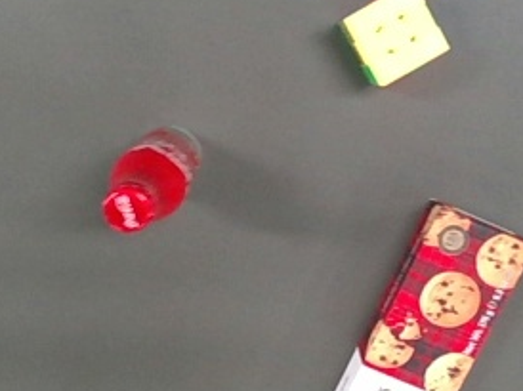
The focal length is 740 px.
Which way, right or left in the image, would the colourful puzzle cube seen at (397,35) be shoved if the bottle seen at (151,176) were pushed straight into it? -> Right
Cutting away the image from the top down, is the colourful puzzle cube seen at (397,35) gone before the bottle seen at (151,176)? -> Yes
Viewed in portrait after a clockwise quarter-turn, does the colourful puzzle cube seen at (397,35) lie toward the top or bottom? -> Bottom
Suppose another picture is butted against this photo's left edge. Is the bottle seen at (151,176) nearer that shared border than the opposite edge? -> Yes
